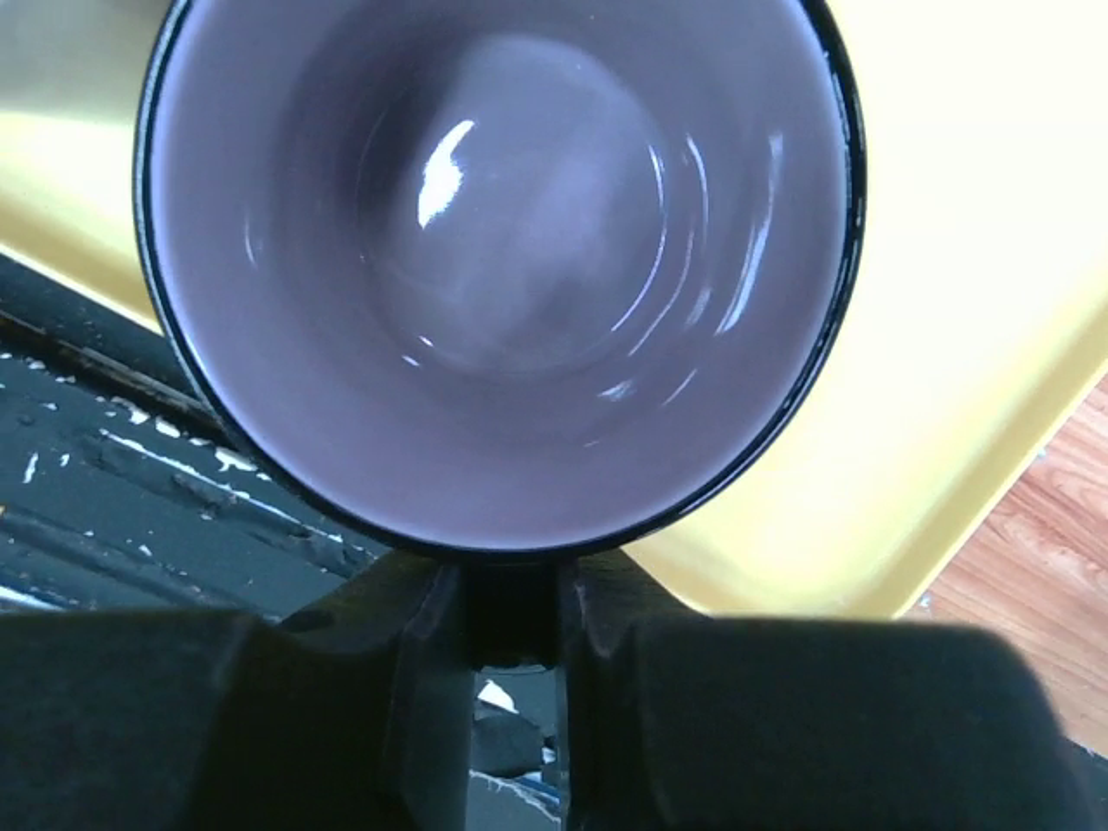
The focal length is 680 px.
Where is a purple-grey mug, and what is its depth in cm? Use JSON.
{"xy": [502, 267], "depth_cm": 13.6}
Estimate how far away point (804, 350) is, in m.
0.089
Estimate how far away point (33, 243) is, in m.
0.148
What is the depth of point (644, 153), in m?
0.127
